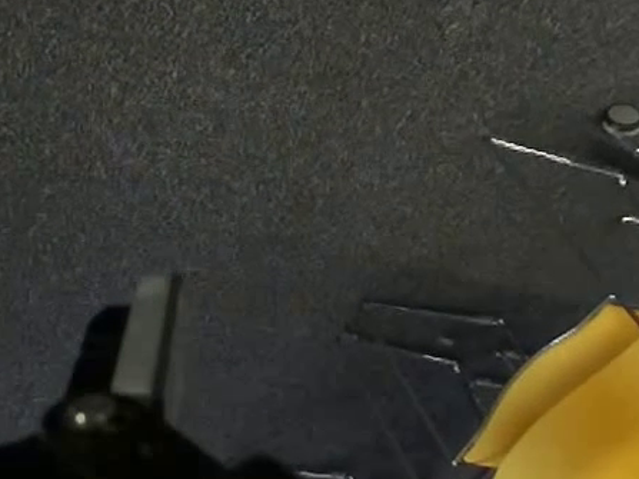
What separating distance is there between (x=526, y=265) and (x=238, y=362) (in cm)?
68.7

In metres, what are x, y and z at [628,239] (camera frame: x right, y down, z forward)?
(0.710, -0.002, 2.458)

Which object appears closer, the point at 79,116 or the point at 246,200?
the point at 79,116

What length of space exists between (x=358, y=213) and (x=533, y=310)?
0.666 m

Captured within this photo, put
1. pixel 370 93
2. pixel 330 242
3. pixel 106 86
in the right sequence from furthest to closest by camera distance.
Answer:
pixel 330 242
pixel 370 93
pixel 106 86

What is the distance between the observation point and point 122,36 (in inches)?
63.05

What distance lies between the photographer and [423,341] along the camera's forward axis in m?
2.452

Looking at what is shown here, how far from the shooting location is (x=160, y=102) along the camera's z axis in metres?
1.717

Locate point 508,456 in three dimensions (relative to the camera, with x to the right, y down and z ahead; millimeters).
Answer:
(296, 342, 1686)

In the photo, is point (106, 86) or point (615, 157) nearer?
point (106, 86)

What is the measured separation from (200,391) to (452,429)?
2.566 ft

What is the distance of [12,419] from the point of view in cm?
220.5

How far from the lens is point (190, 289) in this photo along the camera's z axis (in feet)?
6.777

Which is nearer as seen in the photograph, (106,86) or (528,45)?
(106,86)

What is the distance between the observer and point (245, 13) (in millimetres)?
1655

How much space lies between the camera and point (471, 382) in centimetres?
263.7

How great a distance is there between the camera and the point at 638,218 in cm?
241.2

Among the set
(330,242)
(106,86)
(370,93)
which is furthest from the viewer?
(330,242)

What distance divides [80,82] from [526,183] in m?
0.992

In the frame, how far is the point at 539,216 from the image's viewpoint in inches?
90.03

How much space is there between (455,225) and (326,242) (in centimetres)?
29.1

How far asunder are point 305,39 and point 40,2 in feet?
1.466

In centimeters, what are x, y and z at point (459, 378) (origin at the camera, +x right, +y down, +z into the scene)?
(34.1, 33.9, 261.0)
